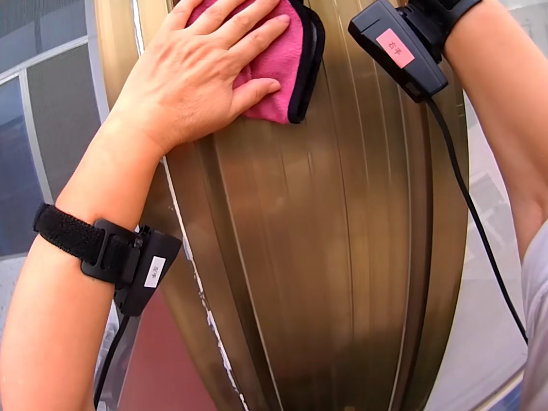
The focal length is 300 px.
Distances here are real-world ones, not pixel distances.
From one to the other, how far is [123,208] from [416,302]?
1.213 ft

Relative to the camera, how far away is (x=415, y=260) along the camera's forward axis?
343 mm

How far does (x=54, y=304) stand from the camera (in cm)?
12.1

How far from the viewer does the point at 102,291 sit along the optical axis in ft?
0.498

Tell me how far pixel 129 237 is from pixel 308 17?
0.736 feet

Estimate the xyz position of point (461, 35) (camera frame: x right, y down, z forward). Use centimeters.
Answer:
(11.1, -9.3, 12.5)

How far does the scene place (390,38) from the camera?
0.498 feet

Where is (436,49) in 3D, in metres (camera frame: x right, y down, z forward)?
(0.107, -0.095, 0.152)

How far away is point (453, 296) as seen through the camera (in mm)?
360

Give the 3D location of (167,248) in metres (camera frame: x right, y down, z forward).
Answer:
(-0.078, 0.033, 0.210)

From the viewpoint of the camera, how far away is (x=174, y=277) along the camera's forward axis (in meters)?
0.264

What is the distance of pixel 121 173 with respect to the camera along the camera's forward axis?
0.537 feet

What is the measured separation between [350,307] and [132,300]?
545mm

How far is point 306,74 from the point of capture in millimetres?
240

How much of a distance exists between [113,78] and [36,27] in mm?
3365

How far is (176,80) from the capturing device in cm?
18.8
